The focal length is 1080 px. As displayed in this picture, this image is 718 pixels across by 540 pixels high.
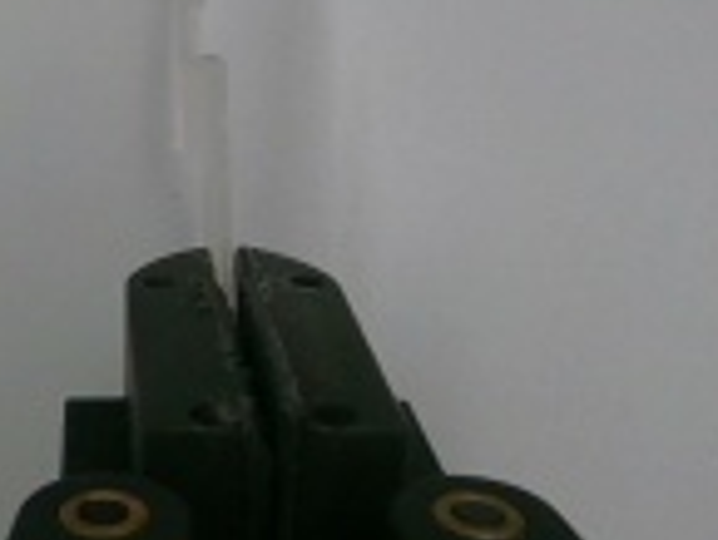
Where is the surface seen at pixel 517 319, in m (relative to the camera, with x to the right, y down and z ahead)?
(0.018, 0.006, 0.136)

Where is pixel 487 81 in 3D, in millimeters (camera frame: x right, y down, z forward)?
(16, -24, 145)

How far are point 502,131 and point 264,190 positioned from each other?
3.1cm

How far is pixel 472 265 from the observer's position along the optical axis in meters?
0.137

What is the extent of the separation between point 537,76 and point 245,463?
0.084m

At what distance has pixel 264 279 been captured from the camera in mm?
96

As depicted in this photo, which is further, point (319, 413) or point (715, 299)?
point (715, 299)

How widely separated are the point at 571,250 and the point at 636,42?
0.098ft

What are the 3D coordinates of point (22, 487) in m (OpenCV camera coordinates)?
(-0.041, 0.027, 0.126)

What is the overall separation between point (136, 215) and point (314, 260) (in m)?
0.023

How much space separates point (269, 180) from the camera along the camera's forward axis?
139mm

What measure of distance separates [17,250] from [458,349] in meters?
0.057

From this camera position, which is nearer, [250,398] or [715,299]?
[250,398]

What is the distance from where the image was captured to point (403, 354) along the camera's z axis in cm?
13.4

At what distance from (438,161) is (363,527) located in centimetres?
7.2

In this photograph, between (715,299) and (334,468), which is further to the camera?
(715,299)

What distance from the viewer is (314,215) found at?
0.139 m

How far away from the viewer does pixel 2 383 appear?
130 mm

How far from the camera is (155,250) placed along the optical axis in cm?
13.3

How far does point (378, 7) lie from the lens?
0.485ft

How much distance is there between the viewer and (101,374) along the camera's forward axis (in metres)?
0.129
